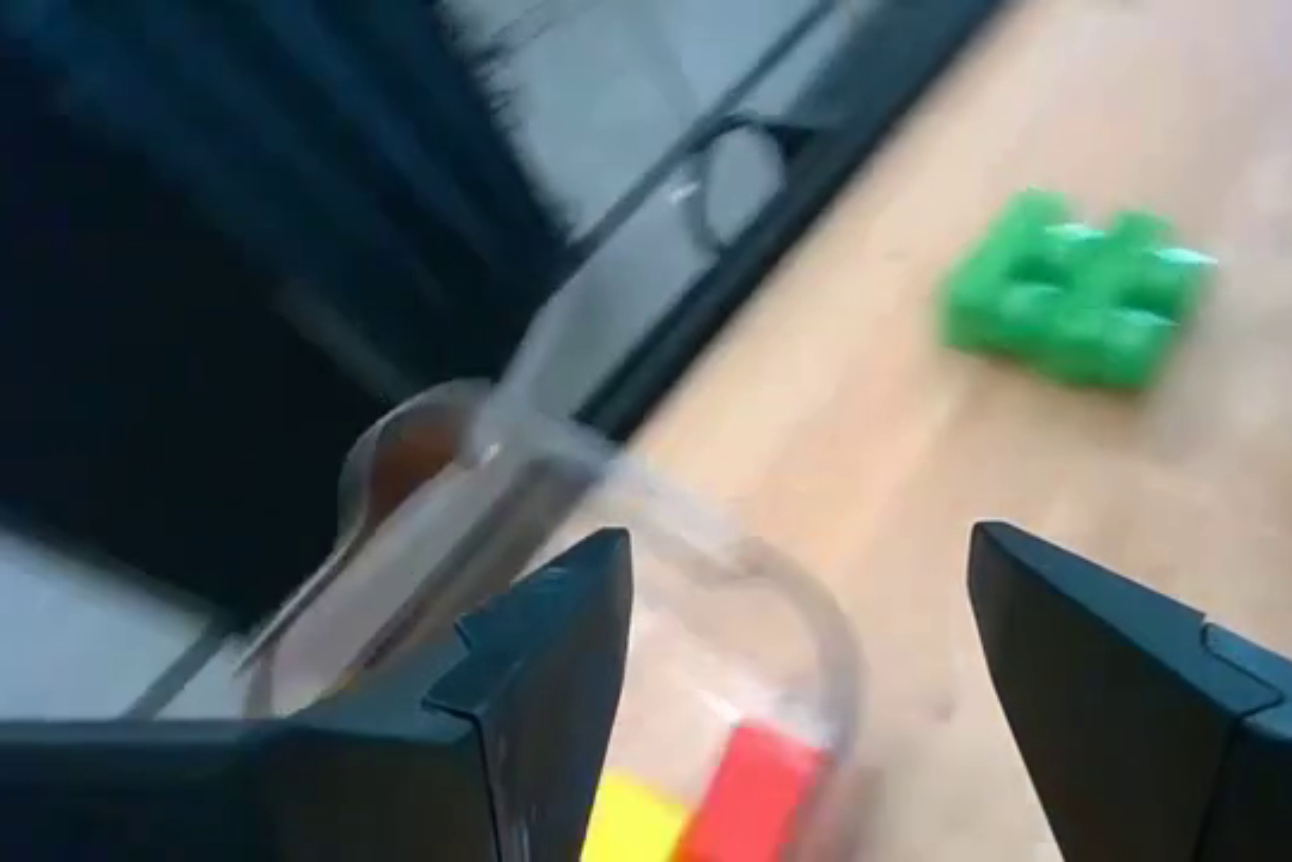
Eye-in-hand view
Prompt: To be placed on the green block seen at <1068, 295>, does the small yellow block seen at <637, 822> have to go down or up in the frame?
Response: up

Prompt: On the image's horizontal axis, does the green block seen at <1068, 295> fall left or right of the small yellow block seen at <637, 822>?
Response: right

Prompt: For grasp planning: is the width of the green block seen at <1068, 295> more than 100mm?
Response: no

